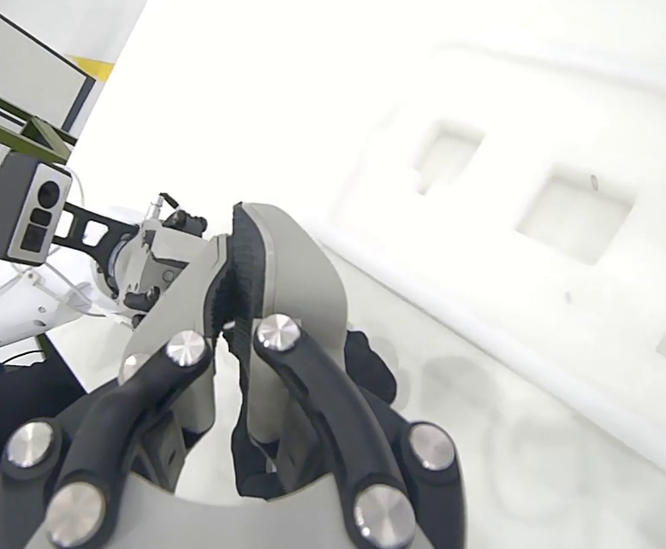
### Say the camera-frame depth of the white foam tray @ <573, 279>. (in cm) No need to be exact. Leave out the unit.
28

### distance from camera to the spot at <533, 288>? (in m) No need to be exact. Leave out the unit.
0.28

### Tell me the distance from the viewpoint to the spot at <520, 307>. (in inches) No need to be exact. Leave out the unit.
11

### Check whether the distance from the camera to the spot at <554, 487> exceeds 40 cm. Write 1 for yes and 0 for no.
0

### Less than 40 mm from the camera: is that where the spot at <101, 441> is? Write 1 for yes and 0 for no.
0

